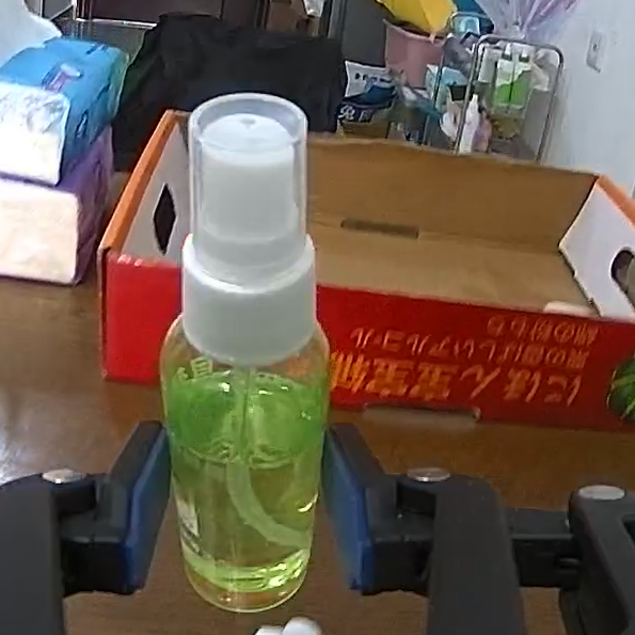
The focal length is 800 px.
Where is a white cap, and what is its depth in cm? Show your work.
Position in the image: (250, 282)
Endpoints: (248, 94), (248, 365)
Size in pixels = 365 - 94 = 271 px
Real size ≈ 4.1 cm
Depth = focal length · real size / size in pixels = 800 · 4.1 / 271 = 12.1 cm
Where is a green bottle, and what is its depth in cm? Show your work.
Position in the image: (243, 364)
Endpoints: (161, 352), (327, 352)
Size in pixels = 327 - 161 = 166 px
Real size ≈ 2.7 cm
Depth = focal length · real size / size in pixels = 800 · 2.7 / 166 = 13.0 cm
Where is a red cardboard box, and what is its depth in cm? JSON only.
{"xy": [558, 331], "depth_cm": 36.0}
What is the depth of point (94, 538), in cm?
9.5
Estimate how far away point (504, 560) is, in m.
0.079
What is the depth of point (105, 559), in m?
0.095
